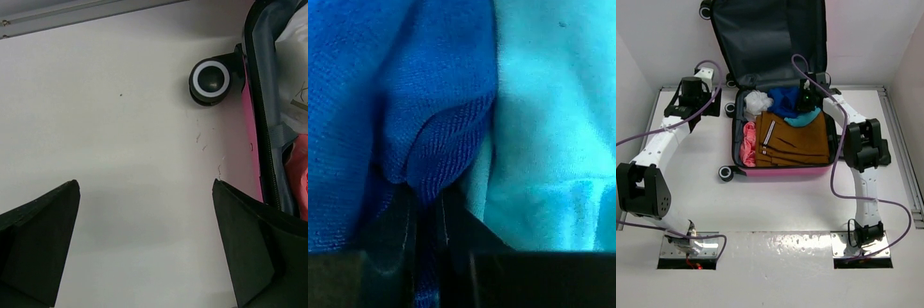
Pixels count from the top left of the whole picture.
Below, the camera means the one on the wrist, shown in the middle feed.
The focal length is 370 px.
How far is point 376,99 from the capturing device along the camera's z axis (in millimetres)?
128

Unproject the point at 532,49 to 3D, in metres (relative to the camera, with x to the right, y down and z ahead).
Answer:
(0.026, -0.039, 0.135)

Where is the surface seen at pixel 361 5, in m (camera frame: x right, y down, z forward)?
(-0.035, -0.052, 0.122)

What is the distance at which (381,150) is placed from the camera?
129 mm

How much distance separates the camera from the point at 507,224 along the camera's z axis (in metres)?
0.134

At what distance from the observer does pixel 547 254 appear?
0.036 metres

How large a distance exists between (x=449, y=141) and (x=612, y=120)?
0.180 ft

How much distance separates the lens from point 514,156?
0.444 feet

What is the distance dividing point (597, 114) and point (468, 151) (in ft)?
0.149

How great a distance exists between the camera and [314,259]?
36 millimetres

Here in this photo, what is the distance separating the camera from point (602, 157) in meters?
0.127

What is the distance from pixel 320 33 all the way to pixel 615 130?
10.3 cm

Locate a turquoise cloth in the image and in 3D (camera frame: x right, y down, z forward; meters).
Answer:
(597, 92), at (0.046, -0.021, 0.127)

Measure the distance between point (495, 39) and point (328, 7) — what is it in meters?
0.062

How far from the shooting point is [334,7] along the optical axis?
0.119 m
